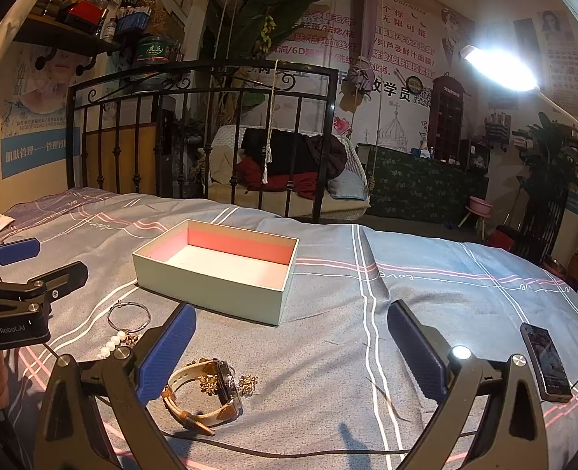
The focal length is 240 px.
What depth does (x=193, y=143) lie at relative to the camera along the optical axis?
2094 millimetres

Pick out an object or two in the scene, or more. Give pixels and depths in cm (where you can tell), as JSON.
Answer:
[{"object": "tan-strap watch", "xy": [205, 396], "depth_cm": 15.3}, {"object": "phone", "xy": [545, 361]}, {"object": "floor lamp", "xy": [501, 69]}]

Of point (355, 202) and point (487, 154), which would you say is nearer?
point (355, 202)

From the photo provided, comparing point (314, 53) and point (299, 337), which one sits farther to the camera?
point (314, 53)

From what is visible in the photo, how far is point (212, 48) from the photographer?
1847mm

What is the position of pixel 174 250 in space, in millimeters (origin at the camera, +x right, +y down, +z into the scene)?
(-189, 26, 363)

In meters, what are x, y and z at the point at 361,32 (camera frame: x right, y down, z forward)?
(0.809, -2.262, 1.878)

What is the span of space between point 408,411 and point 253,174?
1456 millimetres

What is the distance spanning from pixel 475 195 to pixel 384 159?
145.6 centimetres

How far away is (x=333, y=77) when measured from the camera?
77.9 cm

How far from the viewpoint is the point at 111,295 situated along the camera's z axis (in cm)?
23.4

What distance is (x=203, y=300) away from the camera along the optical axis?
258mm

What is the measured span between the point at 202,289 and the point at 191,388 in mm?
118

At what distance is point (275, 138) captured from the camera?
5.371ft

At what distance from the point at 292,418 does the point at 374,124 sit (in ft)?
9.536

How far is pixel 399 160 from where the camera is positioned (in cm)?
224.6

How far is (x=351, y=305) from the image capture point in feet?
0.935
